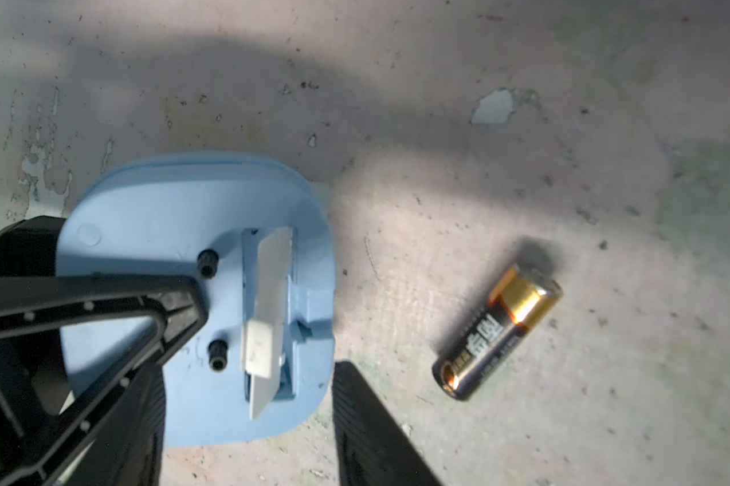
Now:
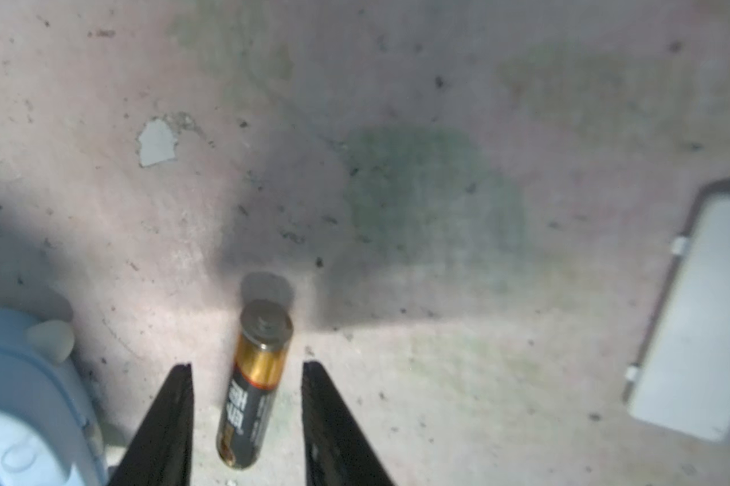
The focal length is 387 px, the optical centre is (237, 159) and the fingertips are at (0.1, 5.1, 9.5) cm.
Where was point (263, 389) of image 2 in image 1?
[521, 329]
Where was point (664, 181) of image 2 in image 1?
out of view
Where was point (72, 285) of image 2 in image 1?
[353, 201]
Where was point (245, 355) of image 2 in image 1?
[516, 292]
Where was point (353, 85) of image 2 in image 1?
[709, 103]
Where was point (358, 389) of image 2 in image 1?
[588, 377]
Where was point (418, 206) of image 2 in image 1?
out of view
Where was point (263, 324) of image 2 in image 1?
[533, 278]
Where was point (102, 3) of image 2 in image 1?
out of view
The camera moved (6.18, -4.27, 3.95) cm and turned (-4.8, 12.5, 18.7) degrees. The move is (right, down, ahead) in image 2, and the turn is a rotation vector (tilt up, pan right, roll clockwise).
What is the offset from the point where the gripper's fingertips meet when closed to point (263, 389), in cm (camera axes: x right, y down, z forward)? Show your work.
Same point in image 1: (521, 329)
Lens distortion: small
Corrected for the turn = (521, 329) rotated by (4.8, -12.5, -18.7) degrees = (431, 201)
Disparity in y = 201 - 389 = -188 px
Pixels from centre = 201 - 159 = 42 px
Depth = (focal length · move down - pixels from centre · move ahead) / disparity = (387 · (-4.27) - 42 · 3.95) / (-188) = (-1652.49 - 165.9) / (-188) = -1818.39 / (-188) = 9.7 cm
Right of the camera ≈ 0.6 cm
Down from the camera ≈ 5.4 cm
Offset = (right, down, depth) - fingertips = (0.6, 5.4, 9.7) - (0.1, 5.1, 9.5) = (0.5, 0.3, 0.2) cm
Would closing now pinch that exact spot? yes
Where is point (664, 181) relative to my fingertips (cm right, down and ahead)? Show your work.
Same point in image 1: out of view, so can't triangulate
Depth by eye ≈ 7.7 cm
Right of the camera = (x - centre x) · depth / focal length = (664 - 237) · 7.7 / 387 = 8.5 cm
Down from the camera = (y - centre y) · depth / focal length = (181 - 159) · 7.7 / 387 = 0.4 cm
Offset = (right, down, depth) - fingertips = (8.5, 0.4, 7.7) - (0.1, 5.1, 9.5) = (8.4, -4.7, -1.8) cm
Would closing now pinch that exact spot? no
